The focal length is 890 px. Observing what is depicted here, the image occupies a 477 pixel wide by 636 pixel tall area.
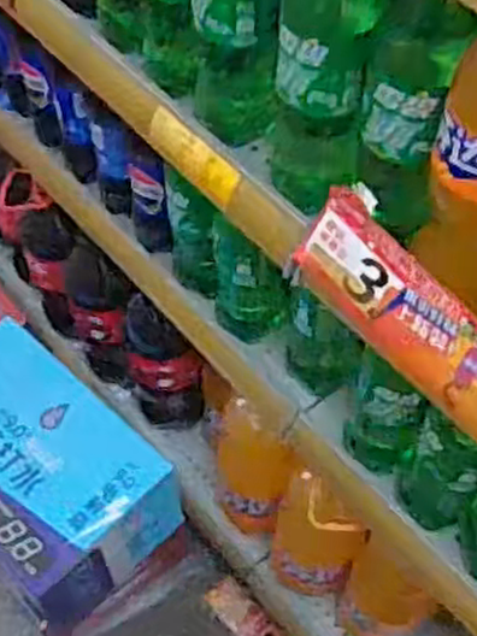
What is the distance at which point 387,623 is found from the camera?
1.023 meters

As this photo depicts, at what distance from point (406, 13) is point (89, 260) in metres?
0.725

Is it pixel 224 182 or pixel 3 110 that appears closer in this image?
pixel 224 182

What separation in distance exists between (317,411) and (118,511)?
12.19 inches

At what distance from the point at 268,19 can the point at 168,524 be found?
73.7 centimetres

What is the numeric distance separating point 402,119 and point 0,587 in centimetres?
104.2

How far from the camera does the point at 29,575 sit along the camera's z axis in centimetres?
98.7

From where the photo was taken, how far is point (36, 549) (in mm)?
1001

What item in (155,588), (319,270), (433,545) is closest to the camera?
(319,270)

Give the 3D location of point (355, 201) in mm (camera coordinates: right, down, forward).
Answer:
(76, -75, 583)

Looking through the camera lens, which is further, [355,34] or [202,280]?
[202,280]

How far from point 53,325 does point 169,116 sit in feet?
2.357

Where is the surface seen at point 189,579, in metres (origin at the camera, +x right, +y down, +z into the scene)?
(-0.074, 0.399, 1.336)

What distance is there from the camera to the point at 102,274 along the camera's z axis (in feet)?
3.679

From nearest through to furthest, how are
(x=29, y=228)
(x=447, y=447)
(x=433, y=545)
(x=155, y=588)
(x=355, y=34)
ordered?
(x=355, y=34)
(x=447, y=447)
(x=433, y=545)
(x=29, y=228)
(x=155, y=588)

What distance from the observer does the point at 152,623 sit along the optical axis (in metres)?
1.310

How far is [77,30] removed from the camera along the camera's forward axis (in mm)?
720

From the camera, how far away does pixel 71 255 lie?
1175 millimetres

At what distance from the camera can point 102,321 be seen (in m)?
1.168

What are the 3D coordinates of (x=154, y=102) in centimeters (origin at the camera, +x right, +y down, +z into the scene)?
(-6.4, -16.3, 68.5)

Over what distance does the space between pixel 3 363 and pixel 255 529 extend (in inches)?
15.68

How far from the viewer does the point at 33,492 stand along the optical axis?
103.8 cm

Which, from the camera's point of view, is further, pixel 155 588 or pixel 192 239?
pixel 155 588
